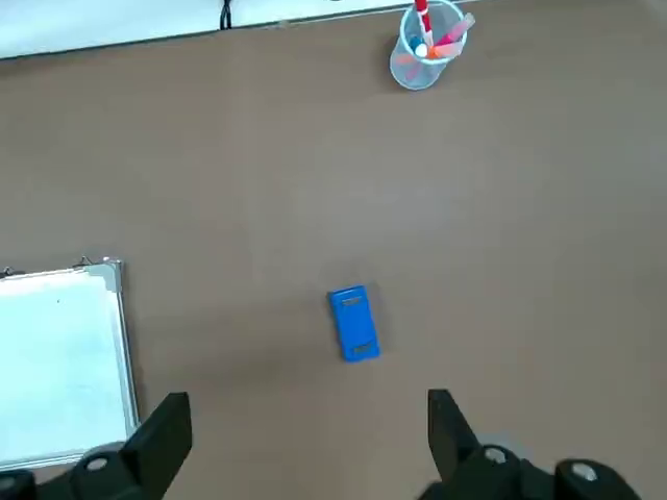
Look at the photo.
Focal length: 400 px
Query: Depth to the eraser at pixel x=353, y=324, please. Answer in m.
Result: It's about 0.598 m away.
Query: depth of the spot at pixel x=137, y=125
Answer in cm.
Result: It's 61.9 cm away.
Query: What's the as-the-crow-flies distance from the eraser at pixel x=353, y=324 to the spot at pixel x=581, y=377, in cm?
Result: About 37.6 cm apart.
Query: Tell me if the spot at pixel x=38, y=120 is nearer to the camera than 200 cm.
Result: Yes.
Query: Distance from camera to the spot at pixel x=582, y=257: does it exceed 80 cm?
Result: No.
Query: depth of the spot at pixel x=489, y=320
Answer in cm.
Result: I'd say 63.2 cm.
